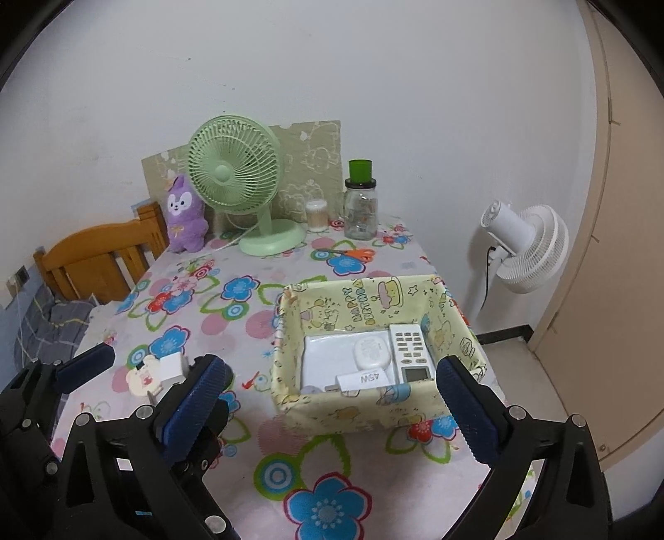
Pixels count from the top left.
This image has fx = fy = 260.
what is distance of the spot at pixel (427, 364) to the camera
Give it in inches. Around 11.2 inches.
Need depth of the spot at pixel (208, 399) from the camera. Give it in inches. Around 3.4 inches.
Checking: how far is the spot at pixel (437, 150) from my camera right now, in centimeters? Around 59.7 centimeters.
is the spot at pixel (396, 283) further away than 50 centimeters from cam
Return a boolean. False
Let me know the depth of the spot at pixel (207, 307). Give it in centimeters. Around 43.4 centimeters.
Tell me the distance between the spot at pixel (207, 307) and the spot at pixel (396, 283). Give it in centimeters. Around 33.5 centimeters.
